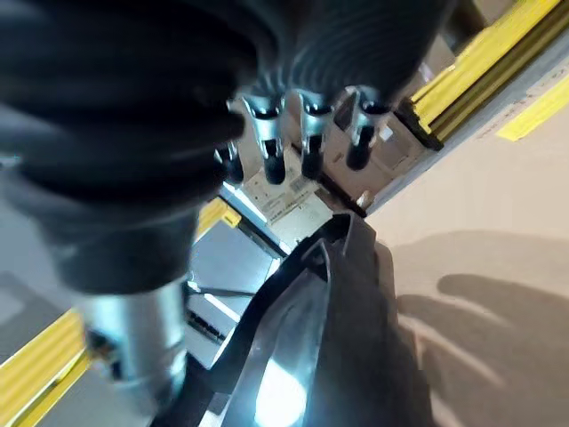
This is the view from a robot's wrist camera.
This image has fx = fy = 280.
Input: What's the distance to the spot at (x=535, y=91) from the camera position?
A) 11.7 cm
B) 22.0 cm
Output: B) 22.0 cm
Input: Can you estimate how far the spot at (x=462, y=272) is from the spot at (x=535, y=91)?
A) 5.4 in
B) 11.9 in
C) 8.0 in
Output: C) 8.0 in
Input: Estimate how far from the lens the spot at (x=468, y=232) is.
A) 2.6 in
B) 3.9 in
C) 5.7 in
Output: C) 5.7 in
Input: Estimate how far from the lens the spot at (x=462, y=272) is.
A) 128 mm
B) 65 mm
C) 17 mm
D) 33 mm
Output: A) 128 mm
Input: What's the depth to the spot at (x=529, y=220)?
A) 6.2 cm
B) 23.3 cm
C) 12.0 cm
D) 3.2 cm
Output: C) 12.0 cm
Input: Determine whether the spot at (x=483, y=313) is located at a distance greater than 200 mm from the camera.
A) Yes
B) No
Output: B) No
